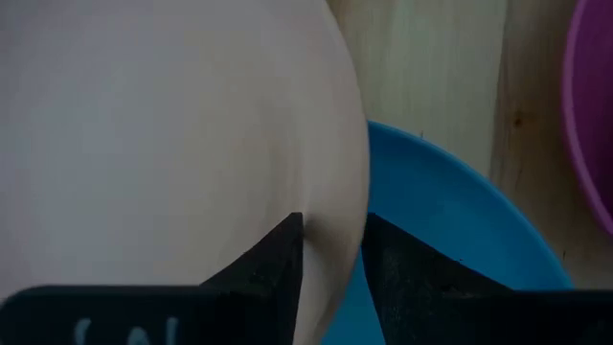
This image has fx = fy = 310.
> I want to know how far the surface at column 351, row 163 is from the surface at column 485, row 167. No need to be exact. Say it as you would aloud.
Three inches
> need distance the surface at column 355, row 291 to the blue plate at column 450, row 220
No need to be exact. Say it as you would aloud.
Two inches
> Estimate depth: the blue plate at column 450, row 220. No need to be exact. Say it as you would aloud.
Five inches
